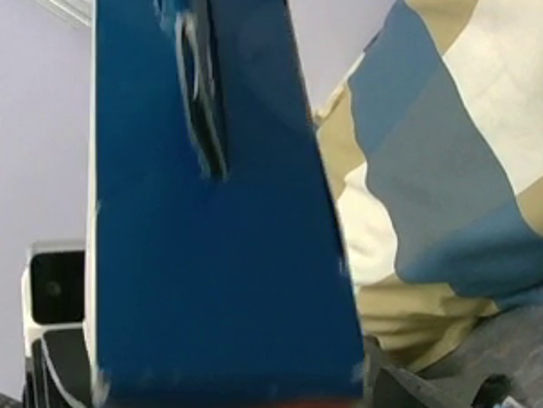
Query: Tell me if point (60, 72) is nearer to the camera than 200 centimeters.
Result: Yes.
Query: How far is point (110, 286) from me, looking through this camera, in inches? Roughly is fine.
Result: About 3 inches.
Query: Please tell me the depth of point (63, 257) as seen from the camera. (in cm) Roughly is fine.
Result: About 36 centimeters.
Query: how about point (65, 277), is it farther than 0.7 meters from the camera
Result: No.
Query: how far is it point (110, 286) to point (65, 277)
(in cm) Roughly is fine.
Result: About 30 centimeters.
